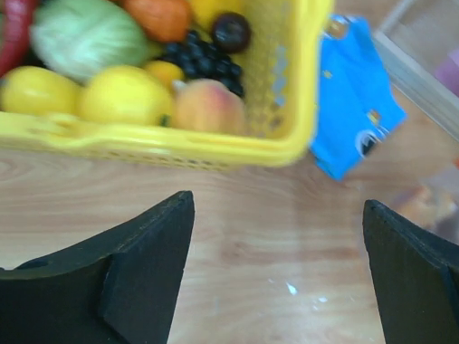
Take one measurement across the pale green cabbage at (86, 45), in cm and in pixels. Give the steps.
True span ≈ 8.5 cm
Edges: (72, 78), (107, 0)
Span in the image = √((107 - 72)² + (78 - 0)²) = 85 px
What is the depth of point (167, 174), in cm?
43.3
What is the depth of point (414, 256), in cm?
9.2
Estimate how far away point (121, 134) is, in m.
0.198
